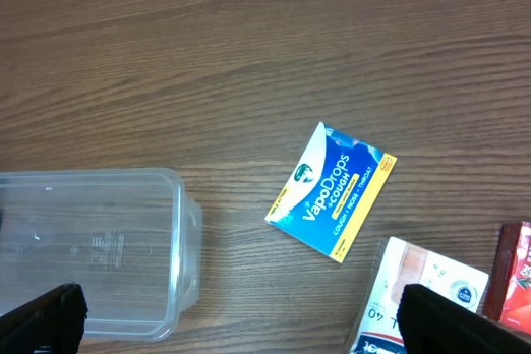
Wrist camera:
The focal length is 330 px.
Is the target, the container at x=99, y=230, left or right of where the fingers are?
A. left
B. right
A
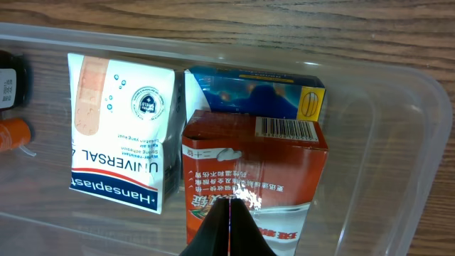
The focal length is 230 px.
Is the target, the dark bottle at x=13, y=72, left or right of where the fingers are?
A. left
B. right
A
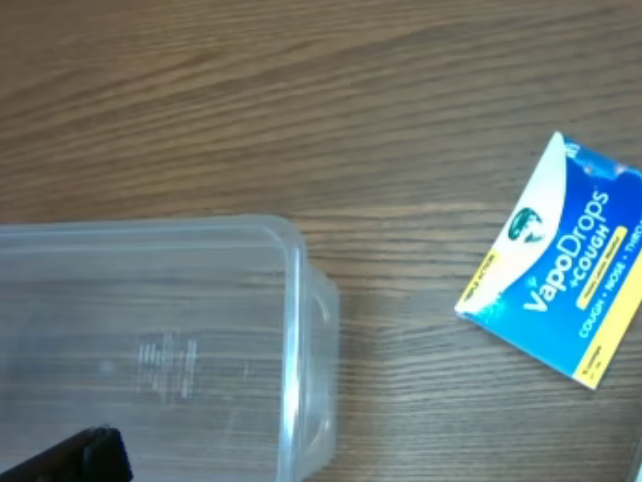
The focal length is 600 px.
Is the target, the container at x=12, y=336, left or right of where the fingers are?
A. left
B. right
A
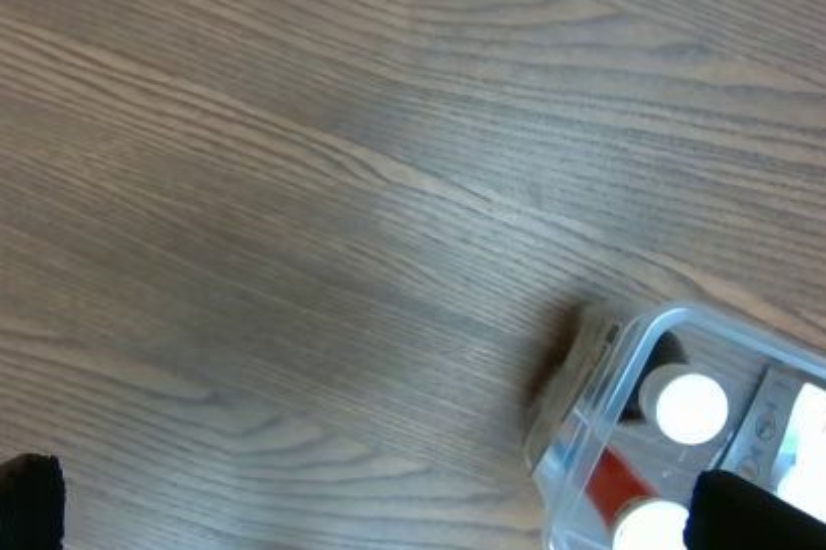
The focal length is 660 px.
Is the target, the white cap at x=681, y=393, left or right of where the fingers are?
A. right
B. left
A
